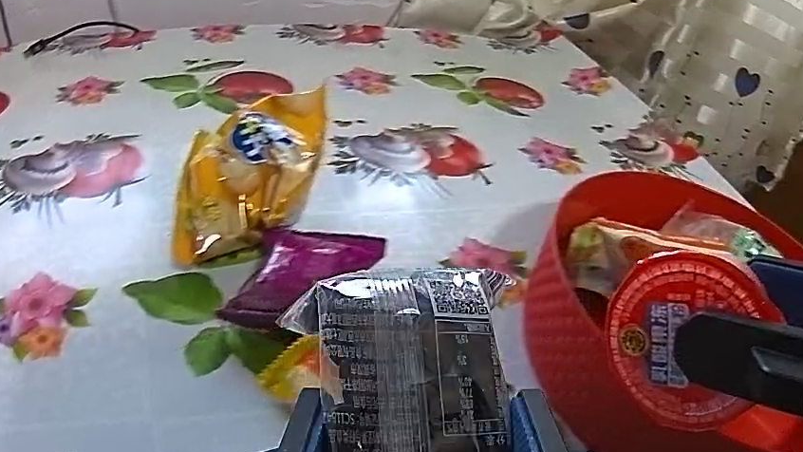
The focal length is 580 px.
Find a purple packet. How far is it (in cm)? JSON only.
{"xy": [301, 257], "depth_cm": 26.3}
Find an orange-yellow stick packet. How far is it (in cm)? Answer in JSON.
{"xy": [248, 176], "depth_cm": 28.6}
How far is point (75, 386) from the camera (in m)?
0.219
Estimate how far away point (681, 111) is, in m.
0.865
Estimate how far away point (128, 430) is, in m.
0.211
